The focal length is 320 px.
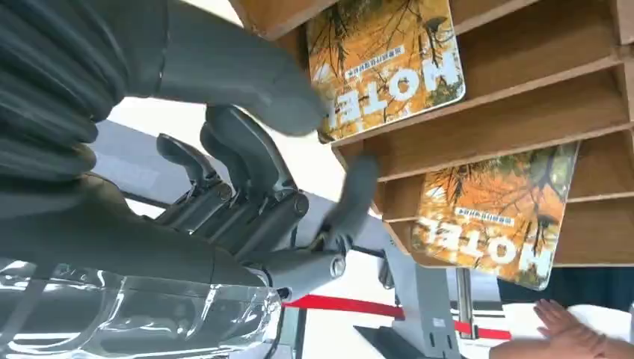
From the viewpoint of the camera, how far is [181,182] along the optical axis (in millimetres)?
2525

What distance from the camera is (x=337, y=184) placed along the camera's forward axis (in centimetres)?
43.5
